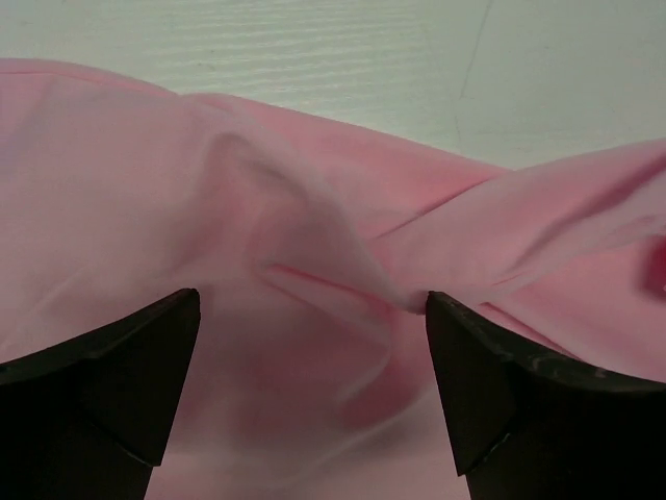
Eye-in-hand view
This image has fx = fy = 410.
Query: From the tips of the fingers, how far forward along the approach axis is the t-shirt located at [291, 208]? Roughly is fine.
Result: 0.04 metres.
